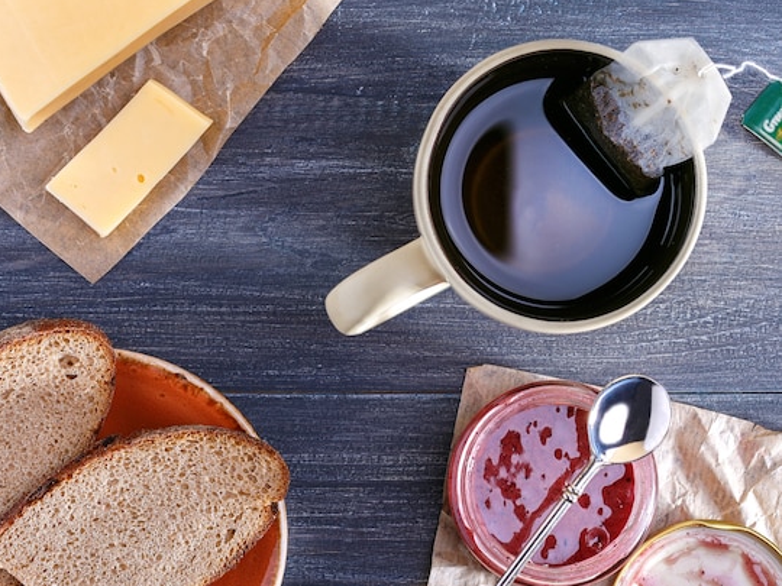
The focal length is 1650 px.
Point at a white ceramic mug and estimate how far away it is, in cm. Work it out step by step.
Pixel: (471, 277)
Endpoints: (329, 294), (705, 181)
Apparent size = √((705 - 329)² + (294 - 181)²) = 393 px
Physical size ≈ 11.7 cm
Depth = focal length × physical size / apparent size = 1650 × 11.7 / 393 = 49.1 cm
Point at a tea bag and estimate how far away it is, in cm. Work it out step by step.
Pixel: (642, 113)
Endpoints: (569, 145), (721, 77)
Apparent size = √((721 - 569)² + (145 - 77)²) = 167 px
Physical size ≈ 5.0 cm
Depth = focal length × physical size / apparent size = 1650 × 5.0 / 167 = 49.4 cm
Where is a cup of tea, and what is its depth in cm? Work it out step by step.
Pixel: (526, 210)
Endpoints: (326, 297), (705, 170)
Apparent size = √((705 - 326)² + (297 - 170)²) = 400 px
Physical size ≈ 12.3 cm
Depth = focal length × physical size / apparent size = 1650 × 12.3 / 400 = 50.7 cm
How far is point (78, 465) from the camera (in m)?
0.520
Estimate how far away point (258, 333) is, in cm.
55.9
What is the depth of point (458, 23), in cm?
55.2
